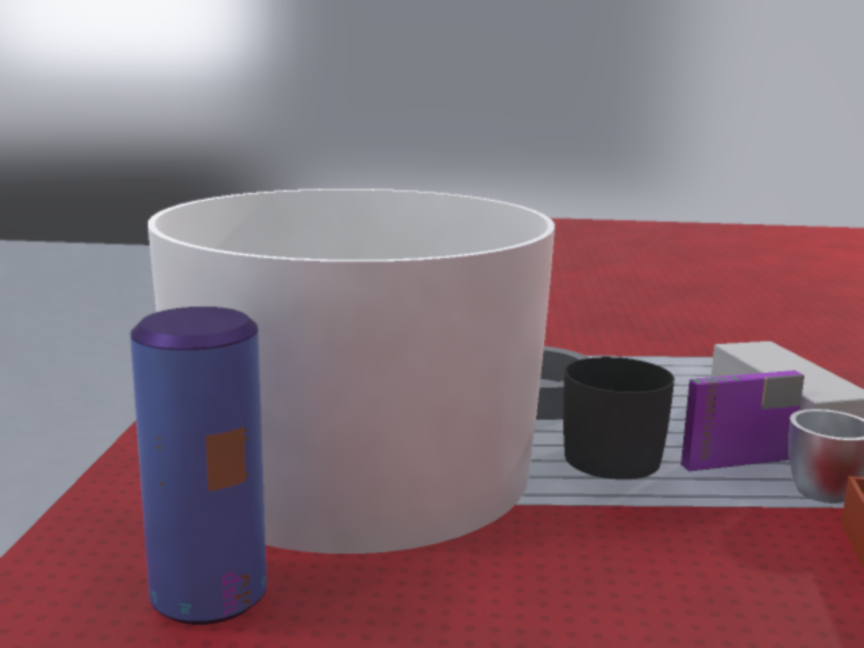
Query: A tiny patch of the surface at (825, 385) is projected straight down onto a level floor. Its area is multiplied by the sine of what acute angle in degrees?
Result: 90 deg
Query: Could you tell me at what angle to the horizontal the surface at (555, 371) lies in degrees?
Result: 90 deg
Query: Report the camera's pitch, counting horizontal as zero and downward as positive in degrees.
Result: 16 deg
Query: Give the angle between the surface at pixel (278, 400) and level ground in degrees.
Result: 87 deg
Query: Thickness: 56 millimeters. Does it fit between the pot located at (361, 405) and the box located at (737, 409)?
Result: yep
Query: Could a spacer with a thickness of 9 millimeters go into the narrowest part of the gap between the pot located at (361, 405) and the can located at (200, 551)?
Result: yep
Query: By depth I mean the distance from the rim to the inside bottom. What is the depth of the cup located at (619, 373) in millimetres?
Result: 54 millimeters
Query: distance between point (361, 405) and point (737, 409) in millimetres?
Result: 253 millimeters
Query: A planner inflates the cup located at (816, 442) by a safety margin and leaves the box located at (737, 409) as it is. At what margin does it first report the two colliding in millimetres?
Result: 20 millimeters
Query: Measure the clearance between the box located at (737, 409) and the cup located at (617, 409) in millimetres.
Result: 9 millimeters
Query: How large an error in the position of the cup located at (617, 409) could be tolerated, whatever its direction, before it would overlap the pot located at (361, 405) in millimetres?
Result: 19 millimeters
